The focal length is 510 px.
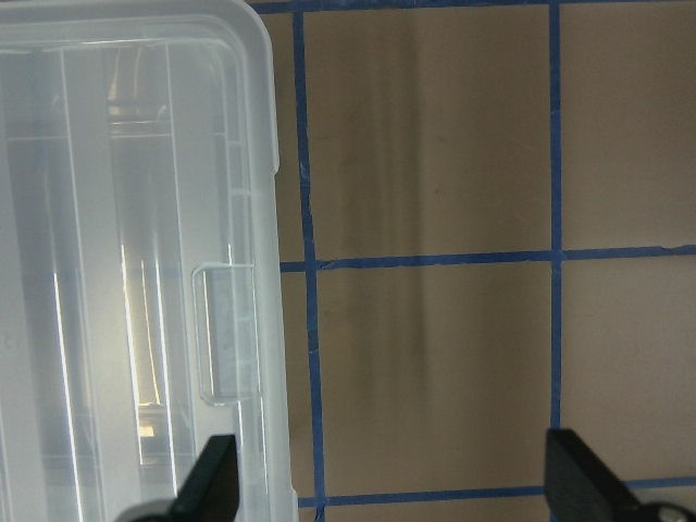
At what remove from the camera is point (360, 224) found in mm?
480

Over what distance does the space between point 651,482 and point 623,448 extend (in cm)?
4.9

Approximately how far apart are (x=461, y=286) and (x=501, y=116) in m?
0.164

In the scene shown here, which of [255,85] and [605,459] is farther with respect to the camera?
[605,459]

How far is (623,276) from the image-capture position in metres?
0.490

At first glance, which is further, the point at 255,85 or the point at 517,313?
the point at 517,313

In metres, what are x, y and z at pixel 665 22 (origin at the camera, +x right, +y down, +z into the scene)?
(0.292, -0.222, 0.466)

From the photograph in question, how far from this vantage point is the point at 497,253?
486 millimetres

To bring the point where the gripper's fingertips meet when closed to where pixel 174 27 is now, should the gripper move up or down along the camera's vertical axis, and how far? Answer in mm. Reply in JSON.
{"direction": "up", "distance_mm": 197}

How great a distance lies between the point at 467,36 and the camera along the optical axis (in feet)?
1.522

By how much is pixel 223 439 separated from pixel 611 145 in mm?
467

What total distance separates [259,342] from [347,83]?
268 millimetres

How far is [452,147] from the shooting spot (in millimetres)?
474

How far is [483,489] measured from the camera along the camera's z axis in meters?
0.510

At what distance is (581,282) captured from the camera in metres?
0.490

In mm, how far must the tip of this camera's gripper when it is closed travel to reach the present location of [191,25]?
263

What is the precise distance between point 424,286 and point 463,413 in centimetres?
13.4

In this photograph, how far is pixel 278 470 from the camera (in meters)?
0.313

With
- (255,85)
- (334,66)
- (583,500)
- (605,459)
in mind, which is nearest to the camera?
(583,500)

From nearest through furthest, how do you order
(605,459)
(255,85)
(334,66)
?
(255,85), (334,66), (605,459)

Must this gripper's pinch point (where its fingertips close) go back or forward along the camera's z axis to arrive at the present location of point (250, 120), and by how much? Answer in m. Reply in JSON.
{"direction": "forward", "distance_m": 0.128}

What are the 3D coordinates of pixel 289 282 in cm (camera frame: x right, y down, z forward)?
(-5.8, 2.0, 48.4)

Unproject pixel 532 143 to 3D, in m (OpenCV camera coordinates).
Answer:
(0.171, -0.111, 0.475)

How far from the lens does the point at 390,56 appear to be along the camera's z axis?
1.524ft

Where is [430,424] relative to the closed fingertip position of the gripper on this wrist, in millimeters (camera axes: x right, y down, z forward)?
(67, 105, 342)

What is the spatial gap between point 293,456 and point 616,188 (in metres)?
0.407

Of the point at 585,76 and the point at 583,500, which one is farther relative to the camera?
the point at 585,76
